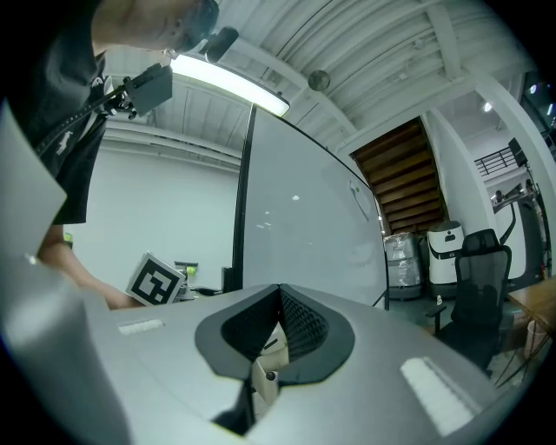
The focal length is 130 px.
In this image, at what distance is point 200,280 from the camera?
143.7cm

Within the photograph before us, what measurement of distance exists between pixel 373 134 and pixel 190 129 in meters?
2.566

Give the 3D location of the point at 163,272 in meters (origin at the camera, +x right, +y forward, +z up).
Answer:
(-0.149, 0.131, -0.066)

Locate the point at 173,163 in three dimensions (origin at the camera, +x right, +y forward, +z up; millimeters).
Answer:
(-1651, 1626, 899)

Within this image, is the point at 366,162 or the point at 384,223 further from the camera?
the point at 384,223

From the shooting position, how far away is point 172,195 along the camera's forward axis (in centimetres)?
152.9

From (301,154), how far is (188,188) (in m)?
1.869

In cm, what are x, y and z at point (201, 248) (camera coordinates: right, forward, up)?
(-102.3, 157.9, -35.5)

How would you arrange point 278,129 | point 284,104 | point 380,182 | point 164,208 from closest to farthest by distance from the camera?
point 278,129 < point 284,104 < point 164,208 < point 380,182

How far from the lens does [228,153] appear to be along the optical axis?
1639 millimetres

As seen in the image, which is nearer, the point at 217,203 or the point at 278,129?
the point at 278,129

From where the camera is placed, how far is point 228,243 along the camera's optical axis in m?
1.799

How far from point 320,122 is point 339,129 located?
1.045 feet

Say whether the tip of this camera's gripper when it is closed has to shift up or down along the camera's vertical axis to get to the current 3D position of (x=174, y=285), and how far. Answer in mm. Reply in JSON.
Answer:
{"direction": "down", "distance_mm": 31}

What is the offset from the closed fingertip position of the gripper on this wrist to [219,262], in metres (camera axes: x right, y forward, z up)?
(-0.805, 1.545, -0.500)

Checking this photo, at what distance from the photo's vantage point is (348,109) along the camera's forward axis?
1248 mm

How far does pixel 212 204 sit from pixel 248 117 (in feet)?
4.332

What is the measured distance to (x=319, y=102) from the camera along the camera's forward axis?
3.599ft

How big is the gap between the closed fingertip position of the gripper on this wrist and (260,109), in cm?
59.3

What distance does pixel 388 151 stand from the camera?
5.136 ft

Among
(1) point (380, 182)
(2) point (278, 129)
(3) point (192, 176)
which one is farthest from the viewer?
(1) point (380, 182)

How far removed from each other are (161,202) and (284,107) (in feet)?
6.225

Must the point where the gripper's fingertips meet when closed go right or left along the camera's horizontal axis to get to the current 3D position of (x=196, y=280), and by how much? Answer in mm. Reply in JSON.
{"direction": "left", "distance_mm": 1028}

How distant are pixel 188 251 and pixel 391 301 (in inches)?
122.32

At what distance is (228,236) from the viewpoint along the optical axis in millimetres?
1838

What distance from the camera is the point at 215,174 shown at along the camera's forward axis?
1995 mm

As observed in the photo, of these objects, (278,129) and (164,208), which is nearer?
(278,129)
